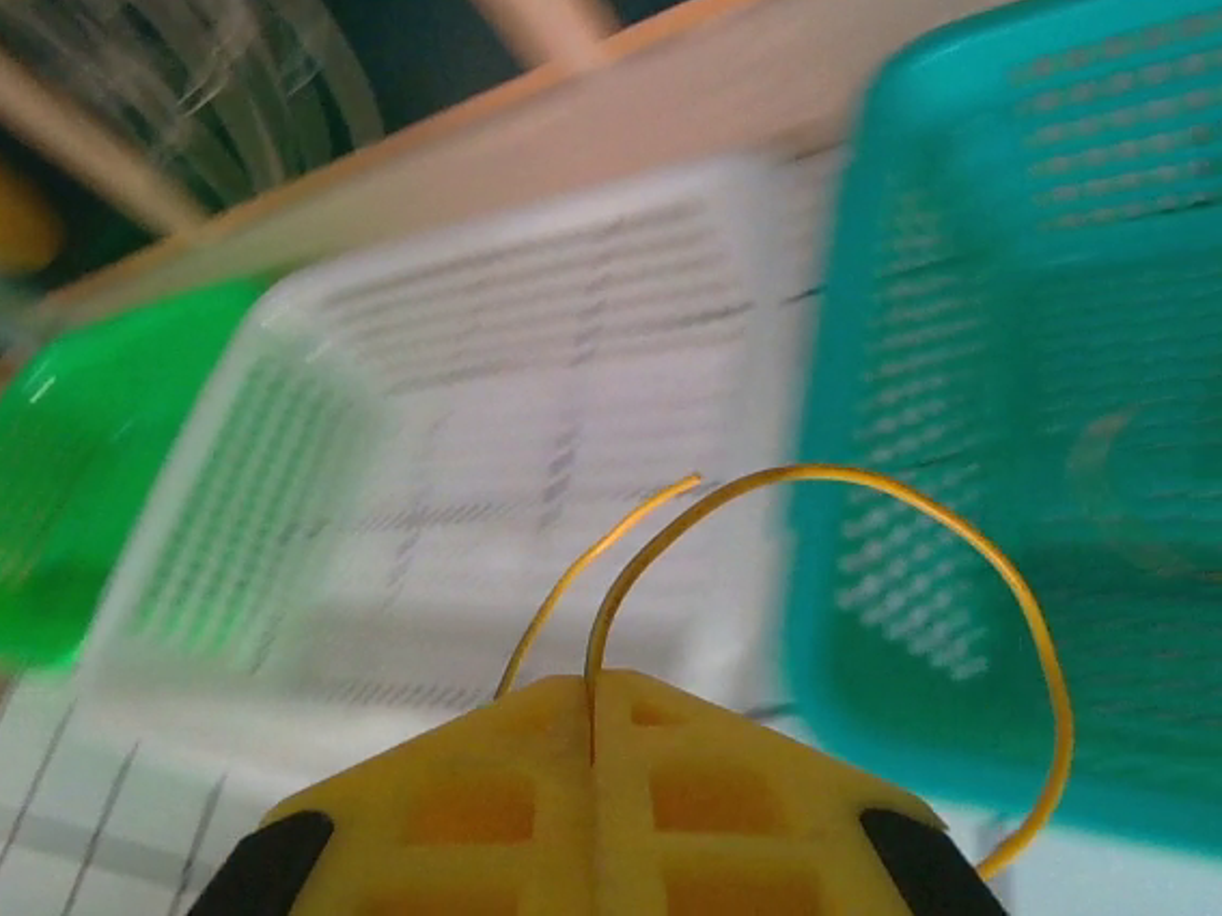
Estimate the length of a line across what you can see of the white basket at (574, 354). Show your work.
Real span ≈ 37.0 cm
Edges: (117, 721), (766, 162)
Span in pixels = √((766 − 117)² + (721 − 162)²) = 857 px
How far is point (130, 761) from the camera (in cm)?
53.0
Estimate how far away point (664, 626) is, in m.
0.362
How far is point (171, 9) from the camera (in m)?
0.460
